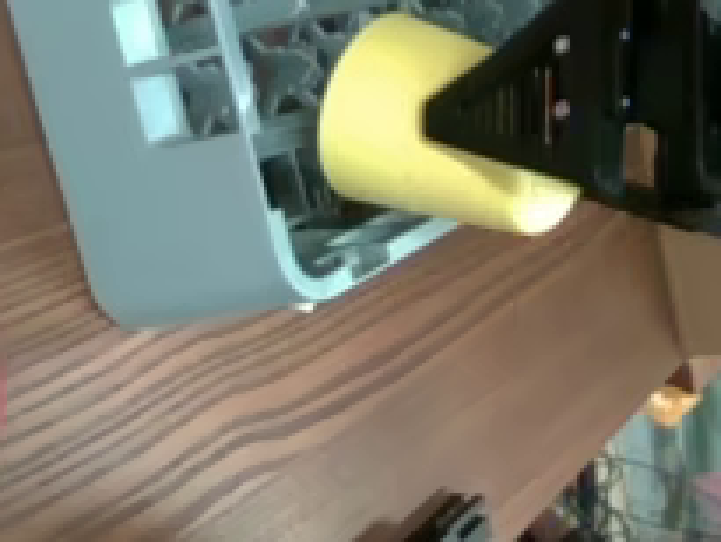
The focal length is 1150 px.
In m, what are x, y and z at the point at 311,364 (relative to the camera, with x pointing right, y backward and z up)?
(-0.027, -0.594, -0.048)

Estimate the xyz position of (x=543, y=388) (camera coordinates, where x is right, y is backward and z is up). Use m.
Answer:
(0.125, -0.801, -0.082)

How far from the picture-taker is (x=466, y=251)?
28.83 inches

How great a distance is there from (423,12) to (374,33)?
23.7cm

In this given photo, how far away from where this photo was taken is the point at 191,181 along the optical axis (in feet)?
1.42

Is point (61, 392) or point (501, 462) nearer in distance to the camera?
point (61, 392)

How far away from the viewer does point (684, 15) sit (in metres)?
0.35

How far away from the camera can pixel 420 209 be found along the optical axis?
43.9cm

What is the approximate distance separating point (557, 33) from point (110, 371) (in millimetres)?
237

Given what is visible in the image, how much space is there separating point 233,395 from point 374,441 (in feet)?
0.39

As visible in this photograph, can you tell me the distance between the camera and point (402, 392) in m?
0.66

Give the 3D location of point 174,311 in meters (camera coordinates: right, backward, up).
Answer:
(-0.077, -0.464, -0.016)

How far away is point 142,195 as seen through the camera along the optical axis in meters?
0.45

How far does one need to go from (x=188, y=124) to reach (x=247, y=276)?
0.06 meters

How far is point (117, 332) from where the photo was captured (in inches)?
19.22

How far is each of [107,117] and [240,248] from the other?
77mm

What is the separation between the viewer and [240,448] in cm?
54.6

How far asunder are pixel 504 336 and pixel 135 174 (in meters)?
0.38

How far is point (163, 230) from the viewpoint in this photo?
44.8 cm
